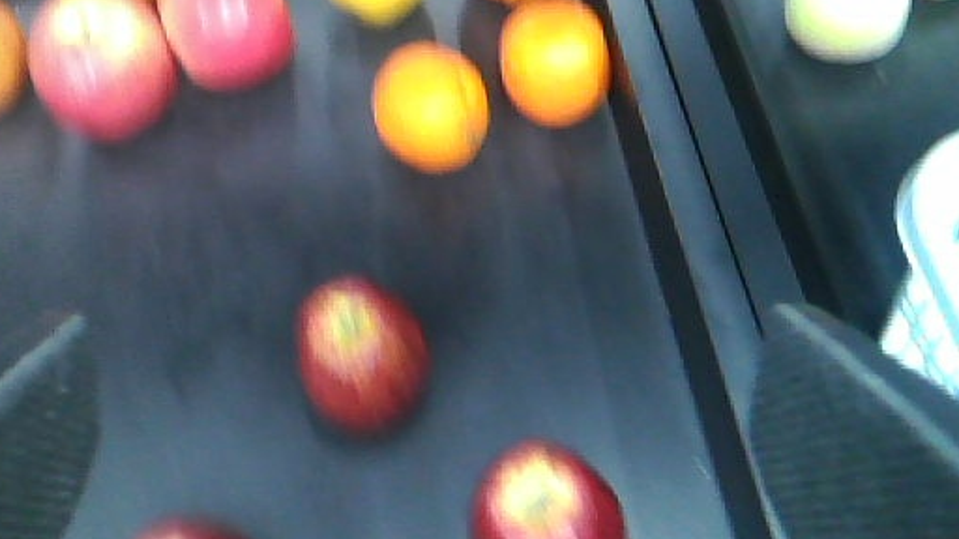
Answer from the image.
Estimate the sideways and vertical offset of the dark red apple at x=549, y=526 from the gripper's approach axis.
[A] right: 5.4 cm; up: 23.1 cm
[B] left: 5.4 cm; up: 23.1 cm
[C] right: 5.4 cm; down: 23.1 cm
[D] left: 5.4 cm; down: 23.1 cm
C
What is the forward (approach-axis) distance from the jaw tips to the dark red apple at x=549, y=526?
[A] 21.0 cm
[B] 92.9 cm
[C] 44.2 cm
A
